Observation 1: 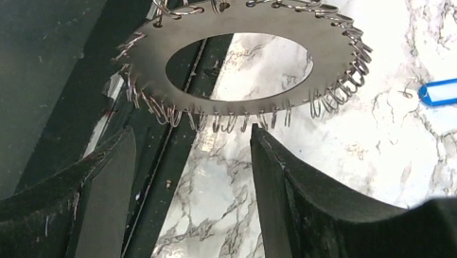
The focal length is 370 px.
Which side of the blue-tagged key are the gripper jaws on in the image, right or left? left
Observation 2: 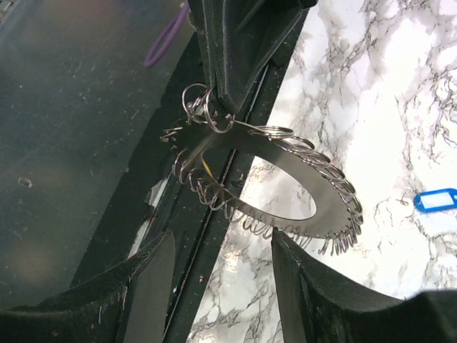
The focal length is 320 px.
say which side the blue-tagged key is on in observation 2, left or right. right
